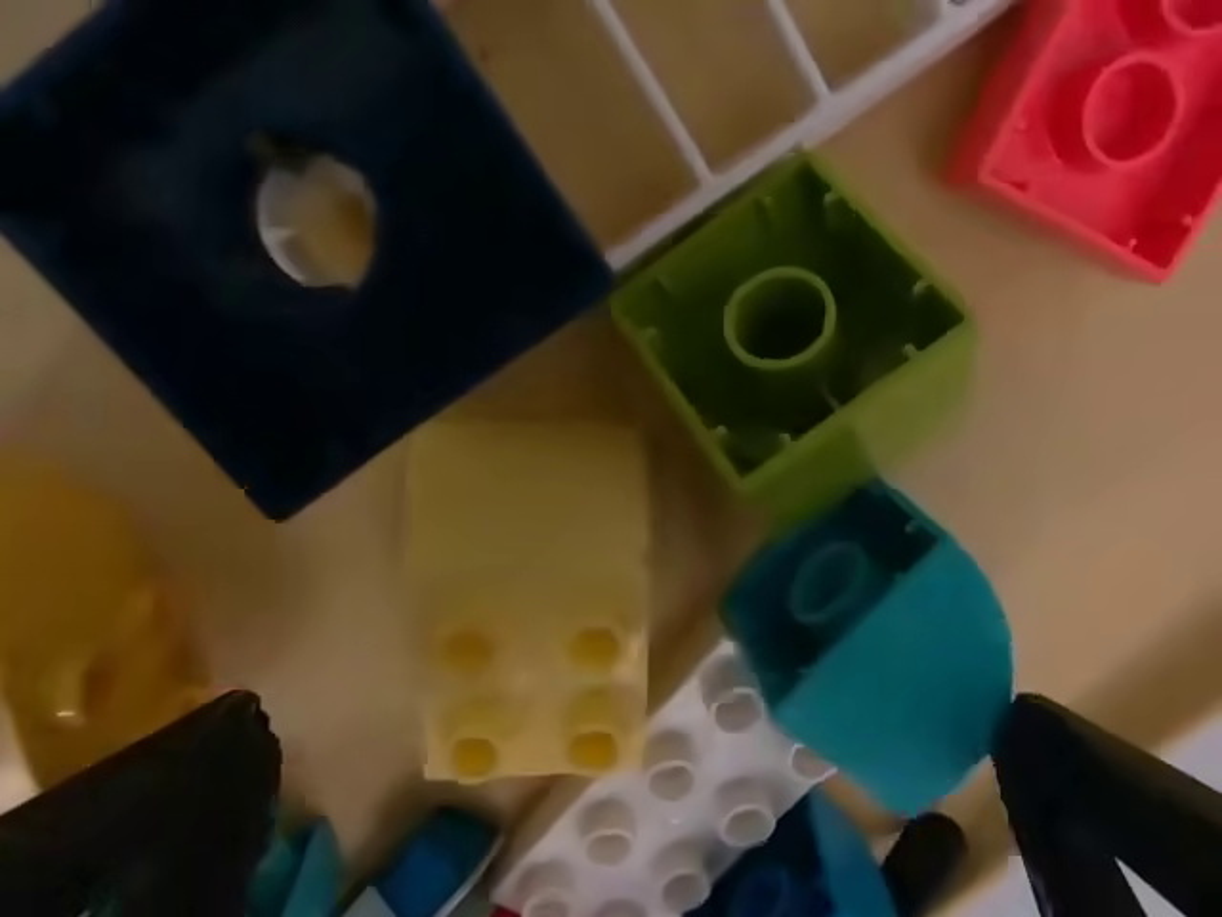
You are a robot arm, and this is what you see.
1. Put a dot at the midpoint of the pale yellow block at (529, 595) and the red block at (1108, 125): is the red block at (1108, 125) to the dot's left or right?
Right
2. If the arm picks up the pale yellow block at (529, 595) and sets it down on the red block at (1108, 125), is its sideways motion in the image leftward?
No
3. Scanning this image right to left, as in Arabic, would you reach the rounded teal block at (888, 660) after or before the centre?
Before
